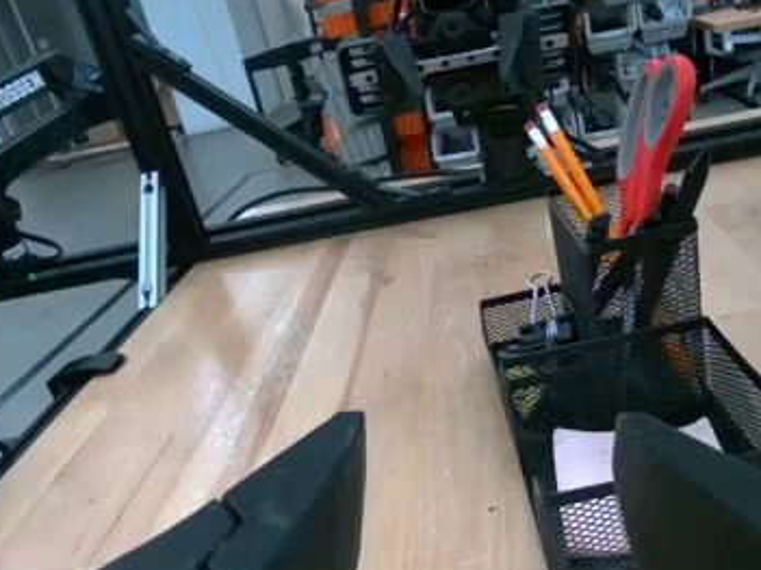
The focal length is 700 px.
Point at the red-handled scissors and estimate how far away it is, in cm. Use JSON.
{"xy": [666, 85], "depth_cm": 35.0}
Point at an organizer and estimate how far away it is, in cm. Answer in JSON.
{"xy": [671, 371], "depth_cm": 34.7}
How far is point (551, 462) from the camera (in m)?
0.340
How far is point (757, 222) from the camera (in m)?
0.552
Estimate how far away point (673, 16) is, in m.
2.031
